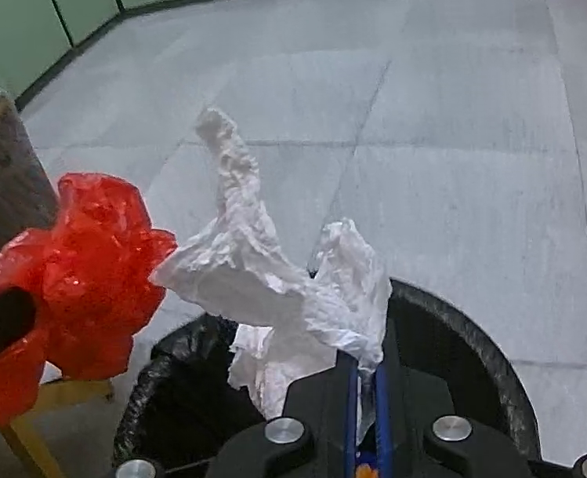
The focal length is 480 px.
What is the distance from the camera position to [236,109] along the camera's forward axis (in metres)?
1.31

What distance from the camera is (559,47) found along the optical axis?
116.2cm

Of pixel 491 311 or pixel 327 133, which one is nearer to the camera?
pixel 491 311

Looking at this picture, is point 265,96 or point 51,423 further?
point 265,96

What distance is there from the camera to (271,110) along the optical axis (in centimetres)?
125.9

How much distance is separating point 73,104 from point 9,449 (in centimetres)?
138.0

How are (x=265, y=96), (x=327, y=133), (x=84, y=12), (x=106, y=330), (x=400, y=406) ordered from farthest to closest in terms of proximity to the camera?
(x=84, y=12) > (x=265, y=96) > (x=327, y=133) > (x=106, y=330) > (x=400, y=406)

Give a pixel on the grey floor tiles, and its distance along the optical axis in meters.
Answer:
(482, 117), 1.022 meters

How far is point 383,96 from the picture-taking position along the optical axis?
117.1 cm

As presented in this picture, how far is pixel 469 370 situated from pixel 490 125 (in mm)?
788

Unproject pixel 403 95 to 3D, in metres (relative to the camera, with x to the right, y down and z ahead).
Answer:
(0.272, -0.362, 1.156)

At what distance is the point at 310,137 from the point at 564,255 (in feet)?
2.09

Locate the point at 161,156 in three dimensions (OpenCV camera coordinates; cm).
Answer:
(-35.8, -21.4, 124.4)

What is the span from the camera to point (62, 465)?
69.1 cm

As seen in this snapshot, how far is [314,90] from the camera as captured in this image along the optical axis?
4.169ft

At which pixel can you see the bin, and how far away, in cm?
[474, 344], 35.1 cm

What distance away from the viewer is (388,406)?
9.1cm

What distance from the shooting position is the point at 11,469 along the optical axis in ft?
2.29

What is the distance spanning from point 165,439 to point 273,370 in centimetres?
32.1
